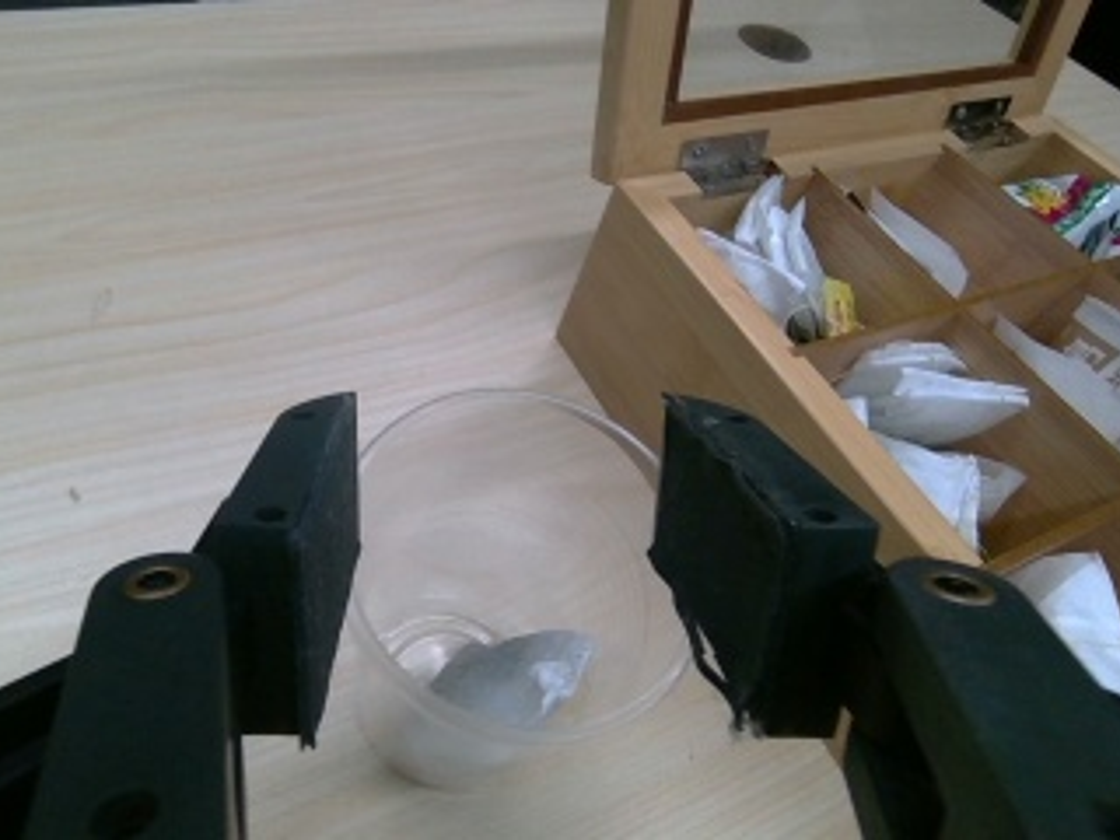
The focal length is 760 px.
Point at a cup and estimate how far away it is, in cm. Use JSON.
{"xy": [505, 481], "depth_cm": 17.8}
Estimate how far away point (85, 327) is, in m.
0.273
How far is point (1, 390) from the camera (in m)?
0.252
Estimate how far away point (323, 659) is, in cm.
8.6
